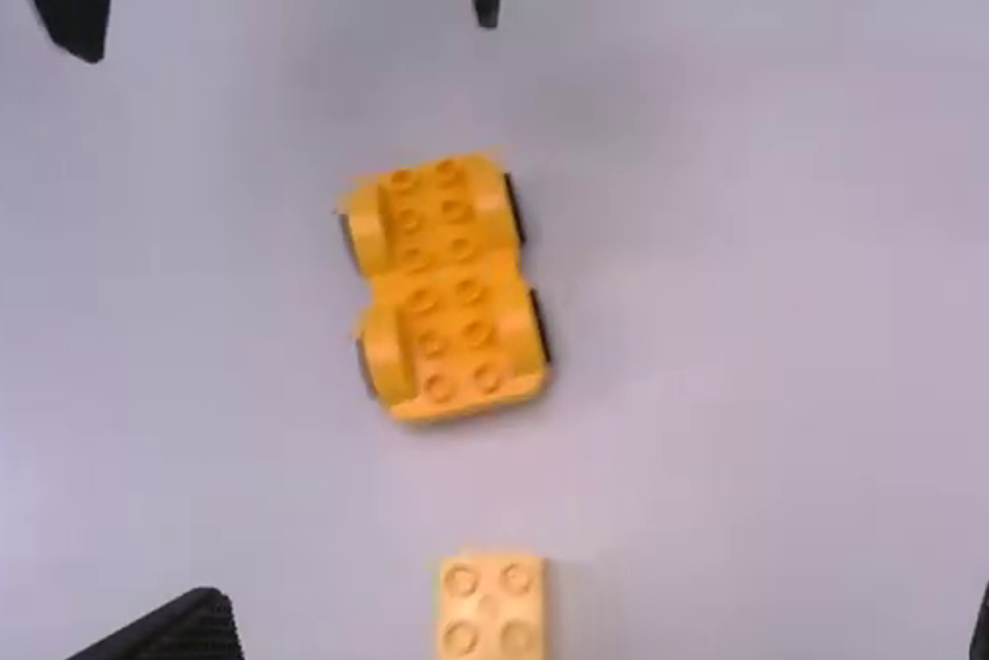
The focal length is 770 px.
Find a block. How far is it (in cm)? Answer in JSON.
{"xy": [493, 637], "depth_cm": 22.0}
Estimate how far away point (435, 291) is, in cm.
25.3
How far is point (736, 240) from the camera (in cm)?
28.4
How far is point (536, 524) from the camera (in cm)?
24.9
